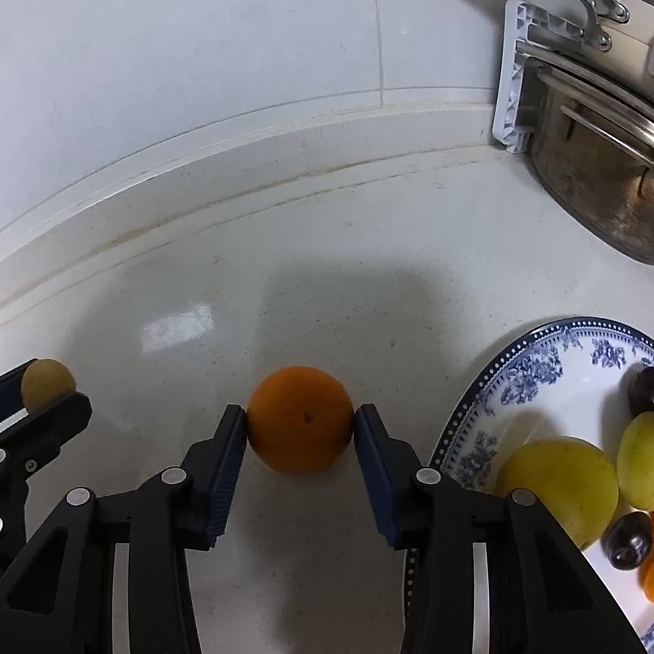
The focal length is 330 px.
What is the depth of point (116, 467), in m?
0.13
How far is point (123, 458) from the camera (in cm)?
13.6
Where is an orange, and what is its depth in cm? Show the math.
Location: (299, 420)
Endpoints: (247, 420), (352, 420)
Size in the image = 352 - 247 = 105 px
Real size ≈ 3.7 cm
Distance = focal length × real size / size in the image = 330 × 3.7 / 105 = 11.6 cm
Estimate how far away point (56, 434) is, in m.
0.09
